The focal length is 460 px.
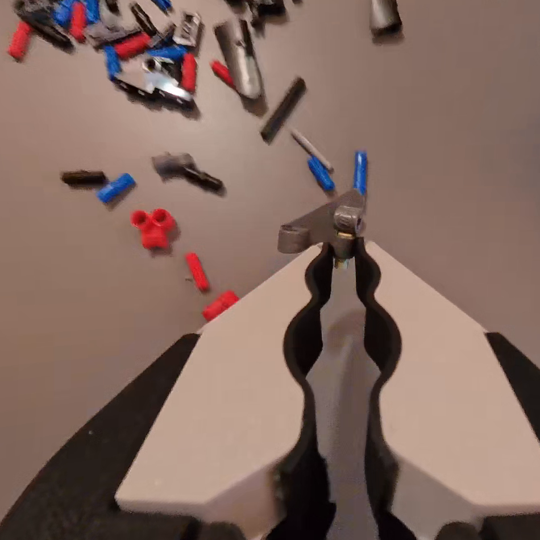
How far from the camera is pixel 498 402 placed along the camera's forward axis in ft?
0.238

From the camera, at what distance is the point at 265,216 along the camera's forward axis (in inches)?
7.87

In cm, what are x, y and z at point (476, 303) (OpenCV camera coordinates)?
(8.9, 1.5, 18.3)

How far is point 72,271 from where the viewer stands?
0.204 meters

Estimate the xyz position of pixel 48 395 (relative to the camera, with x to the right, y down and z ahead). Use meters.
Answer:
(-0.084, 0.050, 0.196)

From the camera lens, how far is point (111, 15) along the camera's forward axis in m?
0.221

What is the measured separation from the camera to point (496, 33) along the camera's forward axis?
0.204 meters

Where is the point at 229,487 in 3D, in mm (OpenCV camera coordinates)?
(-5, 31, 66)

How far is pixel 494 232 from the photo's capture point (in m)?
0.188

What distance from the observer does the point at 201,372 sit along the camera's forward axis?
0.087 meters

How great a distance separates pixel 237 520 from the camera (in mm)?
66

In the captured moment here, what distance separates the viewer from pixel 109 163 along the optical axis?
8.30 inches
